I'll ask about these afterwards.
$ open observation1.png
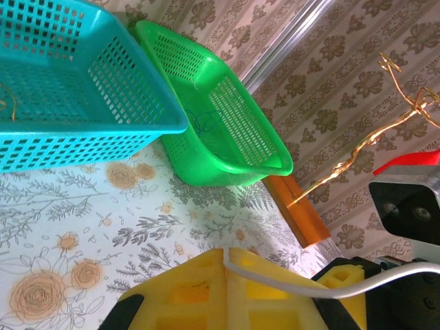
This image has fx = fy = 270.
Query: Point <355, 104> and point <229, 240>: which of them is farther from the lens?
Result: Point <355, 104>
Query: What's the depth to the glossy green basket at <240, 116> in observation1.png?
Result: ~0.623 m
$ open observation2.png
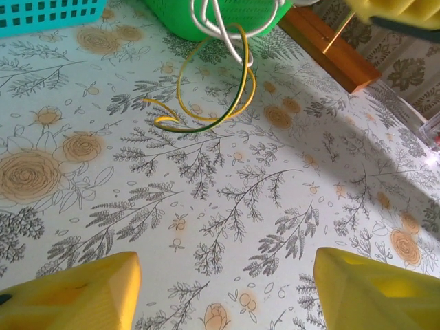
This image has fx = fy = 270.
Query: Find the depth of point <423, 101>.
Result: ~0.561 m
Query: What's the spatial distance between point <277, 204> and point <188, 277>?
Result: ~0.109 m
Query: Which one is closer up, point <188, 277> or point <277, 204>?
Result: Point <188, 277>
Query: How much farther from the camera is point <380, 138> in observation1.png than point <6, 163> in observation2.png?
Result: 0.465 m
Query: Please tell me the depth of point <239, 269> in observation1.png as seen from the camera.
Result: ~0.074 m
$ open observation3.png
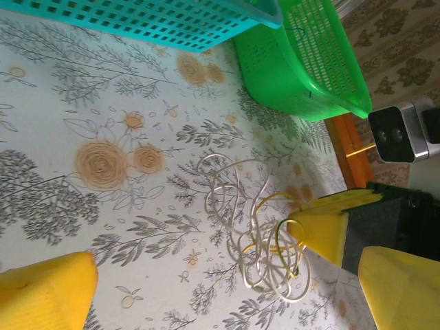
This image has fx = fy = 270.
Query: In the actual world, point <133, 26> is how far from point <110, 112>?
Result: ~0.088 m
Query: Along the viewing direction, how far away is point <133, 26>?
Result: ~0.249 m
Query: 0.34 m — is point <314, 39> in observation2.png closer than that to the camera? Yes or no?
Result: No
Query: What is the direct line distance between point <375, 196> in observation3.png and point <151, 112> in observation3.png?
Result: ~0.205 m
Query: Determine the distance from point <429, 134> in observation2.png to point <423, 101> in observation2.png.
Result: ~0.156 m
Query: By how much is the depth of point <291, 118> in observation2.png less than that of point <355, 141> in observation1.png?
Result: 0.340 m
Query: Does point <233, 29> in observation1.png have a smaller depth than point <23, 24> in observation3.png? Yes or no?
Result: No
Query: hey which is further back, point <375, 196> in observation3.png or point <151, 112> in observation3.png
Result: Point <151, 112> in observation3.png
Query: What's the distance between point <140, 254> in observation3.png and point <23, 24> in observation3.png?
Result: ~0.202 m
